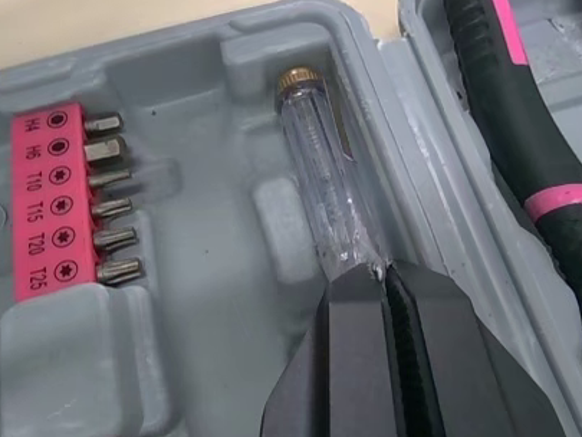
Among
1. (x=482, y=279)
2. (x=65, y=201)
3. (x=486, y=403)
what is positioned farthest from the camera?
(x=65, y=201)

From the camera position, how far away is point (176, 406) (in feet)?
0.352

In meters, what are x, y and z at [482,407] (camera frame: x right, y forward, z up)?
(0.021, 0.061, -0.021)

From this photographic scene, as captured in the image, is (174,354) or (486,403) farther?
(174,354)

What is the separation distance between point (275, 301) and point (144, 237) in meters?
0.033

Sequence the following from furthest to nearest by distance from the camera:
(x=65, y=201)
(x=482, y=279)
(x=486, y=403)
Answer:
(x=65, y=201), (x=482, y=279), (x=486, y=403)

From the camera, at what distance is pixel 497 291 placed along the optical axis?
102 millimetres

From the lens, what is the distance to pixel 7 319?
11.1cm

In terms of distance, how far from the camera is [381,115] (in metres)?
0.120

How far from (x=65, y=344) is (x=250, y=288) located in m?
0.037

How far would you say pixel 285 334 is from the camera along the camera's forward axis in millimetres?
113

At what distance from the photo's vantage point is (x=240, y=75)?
0.136 meters

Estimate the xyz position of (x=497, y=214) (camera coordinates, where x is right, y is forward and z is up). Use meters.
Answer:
(0.040, 0.108, 0.001)

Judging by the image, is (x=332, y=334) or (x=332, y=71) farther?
(x=332, y=71)

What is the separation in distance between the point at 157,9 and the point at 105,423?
4.79 inches

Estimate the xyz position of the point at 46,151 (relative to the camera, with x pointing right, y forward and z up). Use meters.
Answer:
(-0.055, 0.131, 0.015)

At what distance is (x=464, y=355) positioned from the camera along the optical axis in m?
0.068

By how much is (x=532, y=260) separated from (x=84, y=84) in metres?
0.107

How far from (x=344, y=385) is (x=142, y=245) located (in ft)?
0.241

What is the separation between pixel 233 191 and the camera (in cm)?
13.1

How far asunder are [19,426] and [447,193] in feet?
0.293

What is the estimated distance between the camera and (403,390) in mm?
73

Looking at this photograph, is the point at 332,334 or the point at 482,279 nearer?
the point at 332,334
